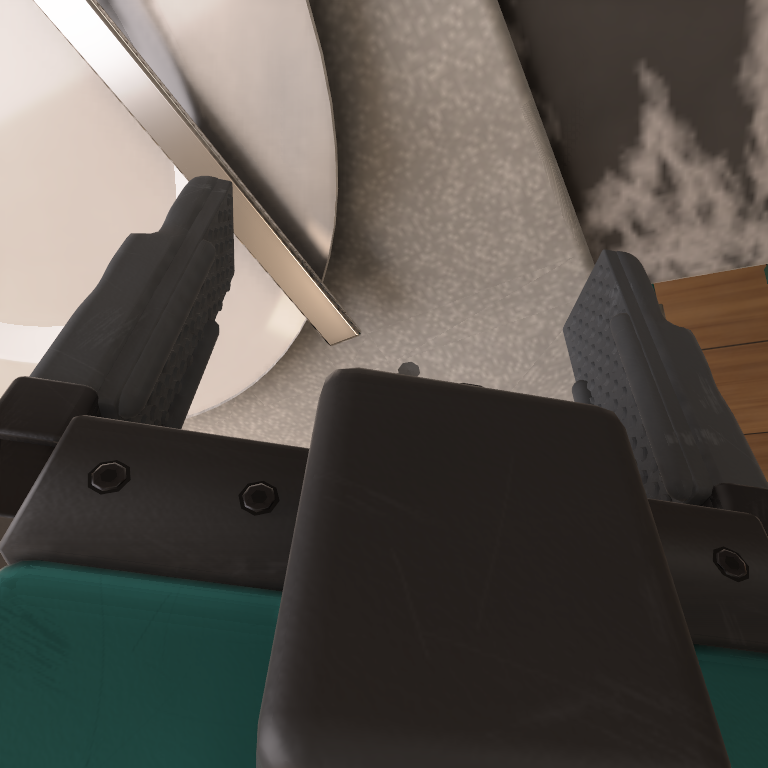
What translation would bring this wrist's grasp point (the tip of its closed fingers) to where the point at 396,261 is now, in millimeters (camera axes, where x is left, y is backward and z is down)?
(3, -51, -11)

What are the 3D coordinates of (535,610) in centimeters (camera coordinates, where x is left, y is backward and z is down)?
(-1.1, -4.2, 1.7)

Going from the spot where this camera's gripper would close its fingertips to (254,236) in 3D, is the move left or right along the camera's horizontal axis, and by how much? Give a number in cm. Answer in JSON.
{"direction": "left", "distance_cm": 4.8}

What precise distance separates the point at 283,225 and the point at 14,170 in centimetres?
9.4

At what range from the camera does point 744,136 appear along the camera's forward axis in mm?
170

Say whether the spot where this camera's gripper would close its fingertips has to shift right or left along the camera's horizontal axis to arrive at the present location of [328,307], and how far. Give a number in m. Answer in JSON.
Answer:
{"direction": "left", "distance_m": 0.026}

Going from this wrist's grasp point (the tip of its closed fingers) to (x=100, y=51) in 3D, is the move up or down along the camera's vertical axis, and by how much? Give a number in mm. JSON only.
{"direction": "up", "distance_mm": 53}

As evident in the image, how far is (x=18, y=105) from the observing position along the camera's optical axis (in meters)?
0.177

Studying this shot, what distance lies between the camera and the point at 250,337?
8.69 inches

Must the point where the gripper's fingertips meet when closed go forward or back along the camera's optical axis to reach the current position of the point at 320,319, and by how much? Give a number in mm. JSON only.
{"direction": "forward", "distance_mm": 45}

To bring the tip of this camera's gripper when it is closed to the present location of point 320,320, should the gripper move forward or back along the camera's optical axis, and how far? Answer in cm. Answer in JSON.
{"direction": "forward", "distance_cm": 4.5}

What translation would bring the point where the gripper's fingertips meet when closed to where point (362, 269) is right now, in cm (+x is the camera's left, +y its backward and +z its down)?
(1.5, -5.5, -0.9)

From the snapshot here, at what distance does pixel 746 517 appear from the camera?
80 mm

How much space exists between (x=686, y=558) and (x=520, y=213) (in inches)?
5.43

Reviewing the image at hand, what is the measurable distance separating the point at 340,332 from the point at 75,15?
0.371ft

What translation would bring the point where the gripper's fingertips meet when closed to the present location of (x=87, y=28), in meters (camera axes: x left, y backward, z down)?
(0.083, 0.009, -0.057)

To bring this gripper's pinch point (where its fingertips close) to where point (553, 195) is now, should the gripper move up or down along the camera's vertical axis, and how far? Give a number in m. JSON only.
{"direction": "up", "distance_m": 0.027}

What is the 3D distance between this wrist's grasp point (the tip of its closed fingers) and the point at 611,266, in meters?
0.051

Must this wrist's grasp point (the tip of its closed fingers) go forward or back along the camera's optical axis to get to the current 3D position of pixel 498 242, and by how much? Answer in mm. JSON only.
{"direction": "forward", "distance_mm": 41}

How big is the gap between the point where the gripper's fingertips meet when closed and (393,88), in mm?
53
